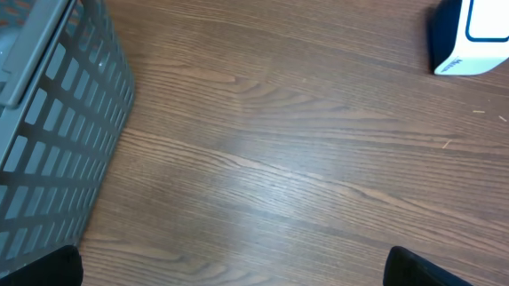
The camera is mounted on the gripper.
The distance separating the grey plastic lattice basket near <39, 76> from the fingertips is 0.180 m.
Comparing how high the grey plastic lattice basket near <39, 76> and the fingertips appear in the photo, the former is higher.
